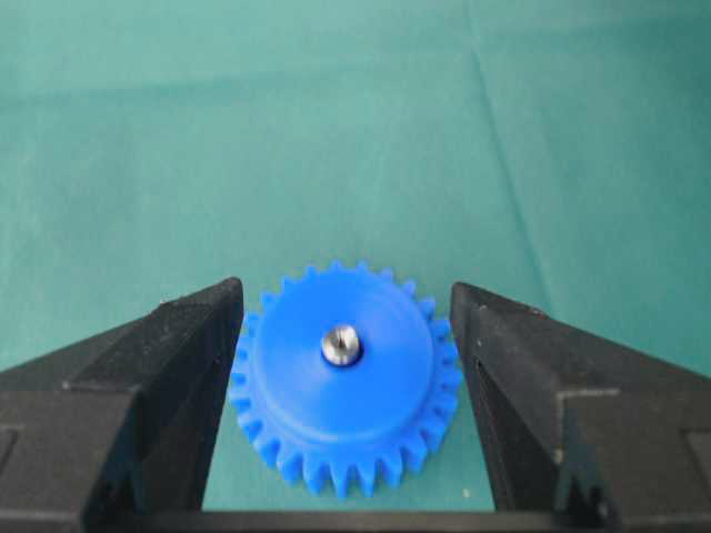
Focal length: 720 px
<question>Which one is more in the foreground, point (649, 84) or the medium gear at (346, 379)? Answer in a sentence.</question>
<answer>Of the two, point (649, 84) and the medium gear at (346, 379), the one nearest the camera is the medium gear at (346, 379).</answer>
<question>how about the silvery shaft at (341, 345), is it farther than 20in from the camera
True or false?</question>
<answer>False.</answer>
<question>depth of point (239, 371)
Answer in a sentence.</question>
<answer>The distance between the lens and point (239, 371) is 9.5in.</answer>
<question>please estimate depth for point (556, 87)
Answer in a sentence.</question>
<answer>Point (556, 87) lies at roughly 13.1in from the camera.</answer>
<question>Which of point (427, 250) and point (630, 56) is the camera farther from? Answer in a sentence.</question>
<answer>In this photo, of point (427, 250) and point (630, 56), the more distant one is point (630, 56).</answer>
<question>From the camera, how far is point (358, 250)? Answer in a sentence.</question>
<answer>Point (358, 250) is at a depth of 11.6in.</answer>
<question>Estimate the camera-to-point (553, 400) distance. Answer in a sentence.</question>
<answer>Point (553, 400) is at a depth of 3.9in.</answer>
